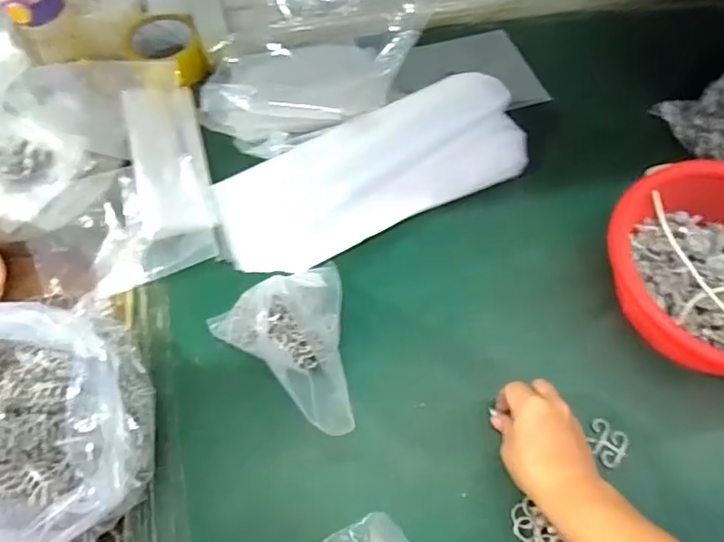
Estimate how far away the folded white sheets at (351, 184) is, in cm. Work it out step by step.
Endpoints: (222, 243), (509, 117)
True size ≈ 35.1 cm
Apparent size = √((509 - 222)² + (243 - 117)²) = 313 px
Focal length ≈ 540 px
Distance = focal length × true size / apparent size = 540 × 35.1 / 313 = 60.6 cm
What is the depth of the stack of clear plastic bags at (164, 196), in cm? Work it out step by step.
Endpoints: (159, 90), (183, 269)
True size ≈ 21.4 cm
Apparent size = √((183 - 159)² + (269 - 90)²) = 181 px
Distance = focal length × true size / apparent size = 540 × 21.4 / 181 = 63.8 cm
